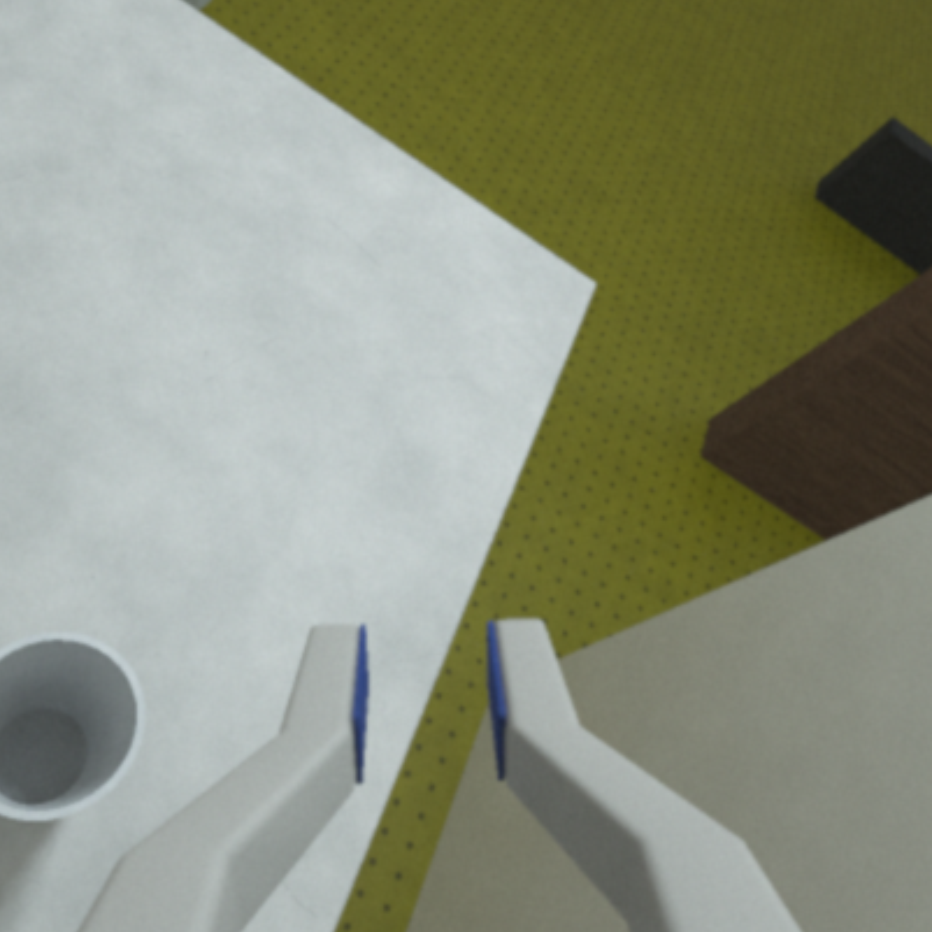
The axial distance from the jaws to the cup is one hundred ninety-two millimetres.
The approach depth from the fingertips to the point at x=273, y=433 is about three hundred fifty-six millimetres.
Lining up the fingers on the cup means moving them one hundred seventy-one millimetres to the left and one hundred ninety-three millimetres down.
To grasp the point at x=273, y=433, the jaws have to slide left.
